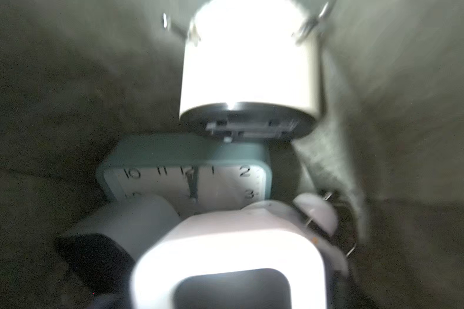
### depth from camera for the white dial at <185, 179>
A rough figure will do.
0.17 metres.

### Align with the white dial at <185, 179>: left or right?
Left.

